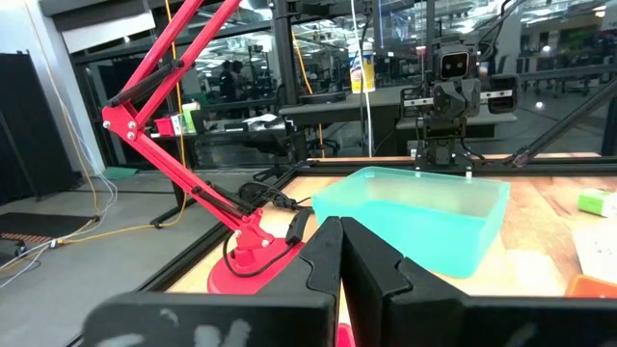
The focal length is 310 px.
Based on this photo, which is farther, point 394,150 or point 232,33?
point 232,33

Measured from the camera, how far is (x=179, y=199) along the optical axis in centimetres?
284.9

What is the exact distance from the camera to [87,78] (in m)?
3.95

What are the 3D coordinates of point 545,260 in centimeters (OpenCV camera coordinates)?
(29.3, 10.5, 38.6)

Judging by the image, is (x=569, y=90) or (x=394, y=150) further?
(x=569, y=90)

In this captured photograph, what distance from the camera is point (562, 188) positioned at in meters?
0.58

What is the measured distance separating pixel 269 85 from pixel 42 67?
2.65 meters

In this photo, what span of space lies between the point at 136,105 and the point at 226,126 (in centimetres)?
194.0

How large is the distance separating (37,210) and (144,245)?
6.618 ft

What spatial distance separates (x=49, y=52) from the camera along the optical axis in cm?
356.4

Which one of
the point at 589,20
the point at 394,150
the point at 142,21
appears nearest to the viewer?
the point at 394,150

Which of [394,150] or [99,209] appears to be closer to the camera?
[394,150]

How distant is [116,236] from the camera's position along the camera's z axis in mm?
2527

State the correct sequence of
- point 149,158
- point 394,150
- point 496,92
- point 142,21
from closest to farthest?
point 149,158 < point 496,92 < point 394,150 < point 142,21

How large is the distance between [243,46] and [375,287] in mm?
3874

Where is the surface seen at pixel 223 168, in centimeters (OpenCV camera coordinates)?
(-110.7, -10.7, 392.2)

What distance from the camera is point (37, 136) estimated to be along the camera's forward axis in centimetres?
353.1

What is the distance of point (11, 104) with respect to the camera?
10.805 feet

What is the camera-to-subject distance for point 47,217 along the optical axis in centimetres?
311.9

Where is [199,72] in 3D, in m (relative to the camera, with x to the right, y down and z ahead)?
(-1.371, -1.270, 3.796)

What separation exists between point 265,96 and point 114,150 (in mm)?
2336

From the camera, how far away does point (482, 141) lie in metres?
0.99

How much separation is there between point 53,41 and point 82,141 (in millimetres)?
1181
